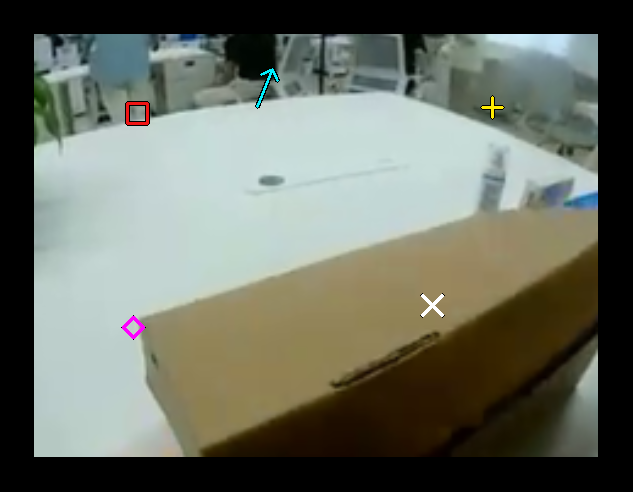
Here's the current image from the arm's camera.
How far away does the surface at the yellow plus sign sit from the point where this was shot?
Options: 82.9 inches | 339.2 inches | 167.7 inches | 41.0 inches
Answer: 167.7 inches
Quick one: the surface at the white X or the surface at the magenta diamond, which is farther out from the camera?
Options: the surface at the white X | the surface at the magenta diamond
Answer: the surface at the magenta diamond
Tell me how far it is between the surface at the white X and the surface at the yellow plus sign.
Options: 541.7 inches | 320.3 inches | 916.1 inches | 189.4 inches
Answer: 189.4 inches
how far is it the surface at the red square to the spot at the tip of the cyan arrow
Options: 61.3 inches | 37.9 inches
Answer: 37.9 inches
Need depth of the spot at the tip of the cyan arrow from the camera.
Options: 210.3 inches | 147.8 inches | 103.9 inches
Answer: 103.9 inches
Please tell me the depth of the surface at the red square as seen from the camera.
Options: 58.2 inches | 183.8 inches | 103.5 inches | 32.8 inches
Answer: 103.5 inches
